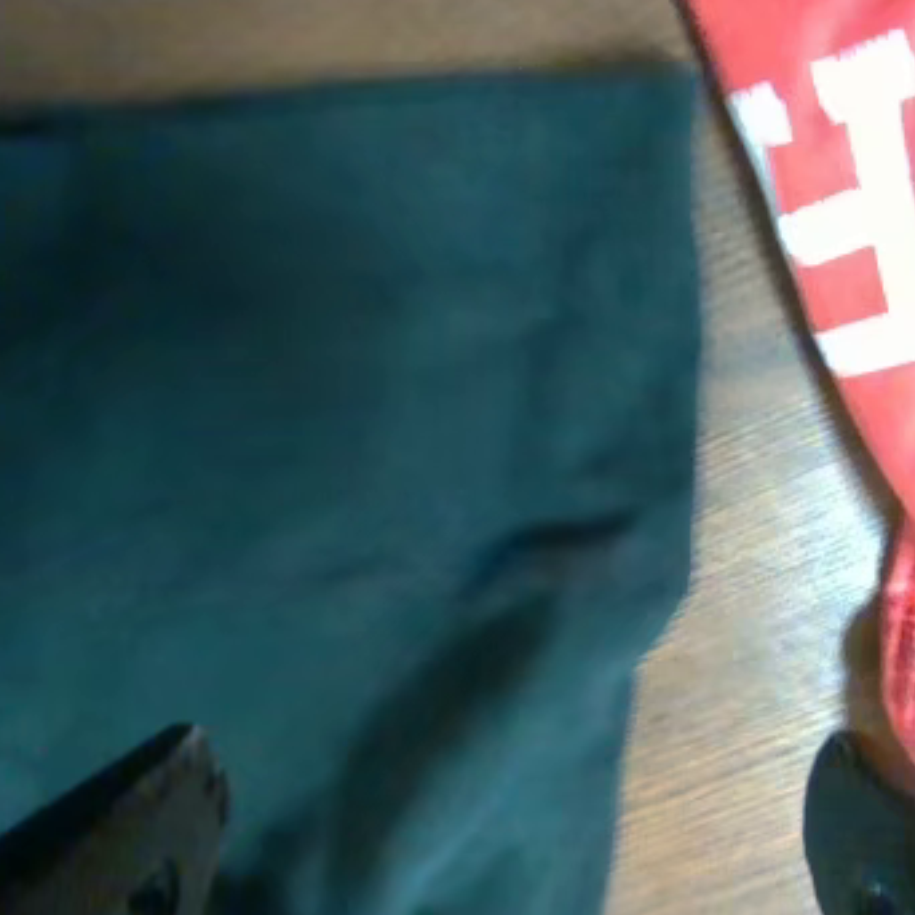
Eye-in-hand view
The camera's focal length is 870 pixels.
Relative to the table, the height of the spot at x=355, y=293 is 0 cm.
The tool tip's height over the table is 8 cm.
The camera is 17 cm above the table.
